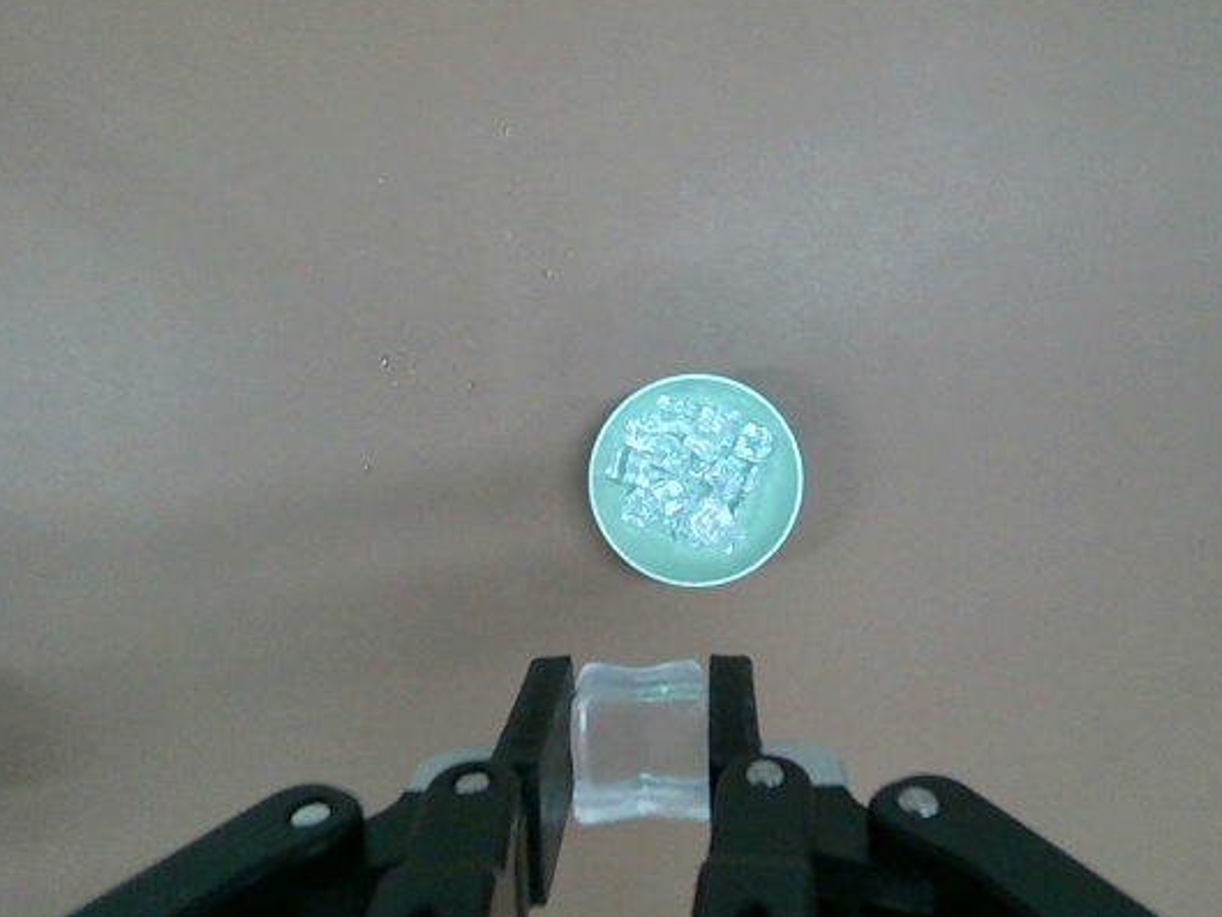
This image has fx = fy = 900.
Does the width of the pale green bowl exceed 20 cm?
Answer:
No.
